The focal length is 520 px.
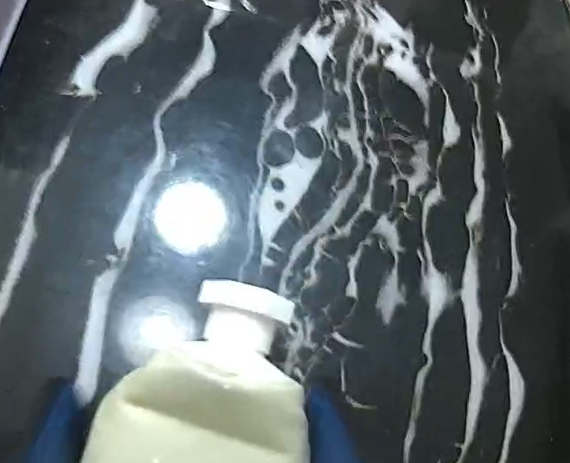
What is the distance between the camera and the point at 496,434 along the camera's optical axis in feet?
0.43

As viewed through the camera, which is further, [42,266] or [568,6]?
[568,6]

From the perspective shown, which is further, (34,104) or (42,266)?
(34,104)

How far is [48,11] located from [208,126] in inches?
3.39

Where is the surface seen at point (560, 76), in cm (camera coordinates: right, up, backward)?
(12.8, 7.0, -20.4)

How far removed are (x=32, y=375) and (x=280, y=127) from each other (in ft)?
0.34

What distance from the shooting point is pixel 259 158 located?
6.12 inches

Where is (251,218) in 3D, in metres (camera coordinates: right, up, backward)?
(-0.009, 0.004, -0.146)

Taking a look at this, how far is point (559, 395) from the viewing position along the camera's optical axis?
0.14 meters

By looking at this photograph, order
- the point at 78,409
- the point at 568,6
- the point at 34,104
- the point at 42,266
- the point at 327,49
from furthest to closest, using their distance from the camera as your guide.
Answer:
the point at 568,6 > the point at 327,49 > the point at 34,104 > the point at 42,266 > the point at 78,409

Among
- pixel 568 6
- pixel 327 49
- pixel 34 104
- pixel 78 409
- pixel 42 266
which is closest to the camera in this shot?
pixel 78 409

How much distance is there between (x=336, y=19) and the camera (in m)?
0.19

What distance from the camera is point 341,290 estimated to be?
14.1 centimetres

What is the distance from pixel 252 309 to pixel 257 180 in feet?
0.18

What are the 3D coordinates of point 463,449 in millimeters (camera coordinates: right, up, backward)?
(51, -58, -127)

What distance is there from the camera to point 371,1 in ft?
0.65

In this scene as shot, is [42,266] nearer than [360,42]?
Yes

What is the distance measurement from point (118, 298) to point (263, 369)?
4.9 cm

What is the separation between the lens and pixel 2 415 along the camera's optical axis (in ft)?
0.36

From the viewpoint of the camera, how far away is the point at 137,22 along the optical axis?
6.85 inches

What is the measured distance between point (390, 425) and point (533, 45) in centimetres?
18.2

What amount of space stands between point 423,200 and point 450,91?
52mm

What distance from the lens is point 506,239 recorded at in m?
0.16
